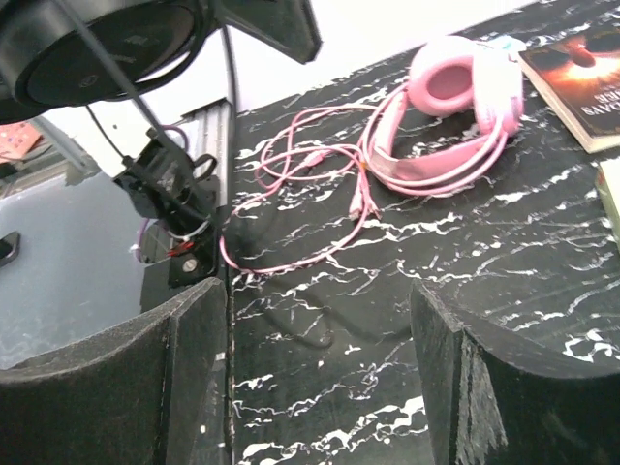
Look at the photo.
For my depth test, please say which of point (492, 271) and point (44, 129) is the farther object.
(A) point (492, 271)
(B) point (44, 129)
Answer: B
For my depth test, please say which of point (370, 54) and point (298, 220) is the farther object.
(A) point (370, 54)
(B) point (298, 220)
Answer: A
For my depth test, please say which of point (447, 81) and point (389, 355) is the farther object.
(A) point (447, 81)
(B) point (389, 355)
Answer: A
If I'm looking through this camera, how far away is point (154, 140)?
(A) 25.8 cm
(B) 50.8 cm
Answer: B
